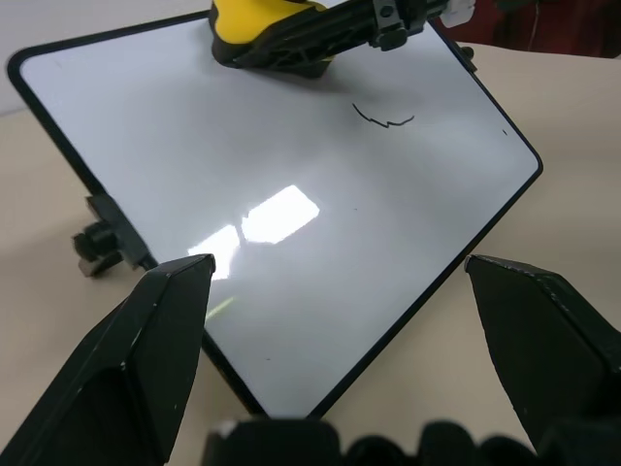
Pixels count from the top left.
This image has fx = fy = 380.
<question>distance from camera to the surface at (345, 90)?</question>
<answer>0.237 m</answer>
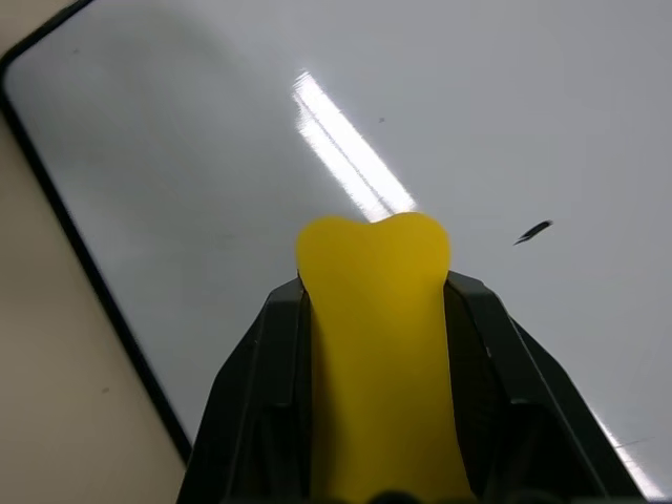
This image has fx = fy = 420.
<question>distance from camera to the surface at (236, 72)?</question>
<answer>0.133 m</answer>
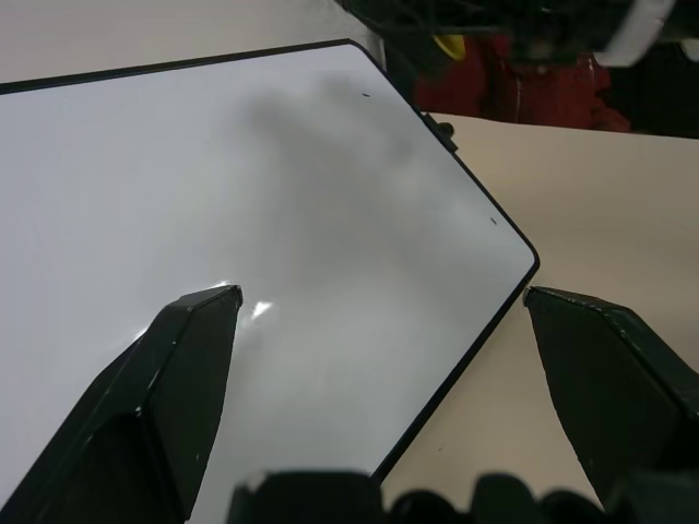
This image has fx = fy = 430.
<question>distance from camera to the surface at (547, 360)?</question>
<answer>0.095 m</answer>
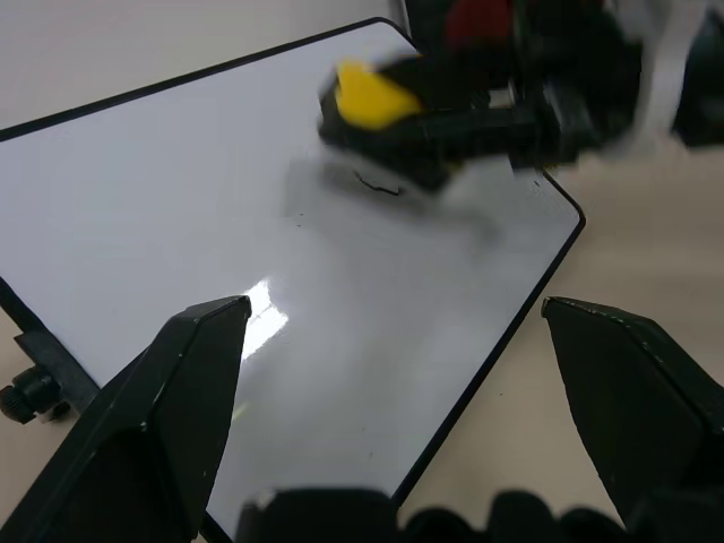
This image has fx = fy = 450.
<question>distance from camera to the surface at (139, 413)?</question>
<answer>0.060 m</answer>
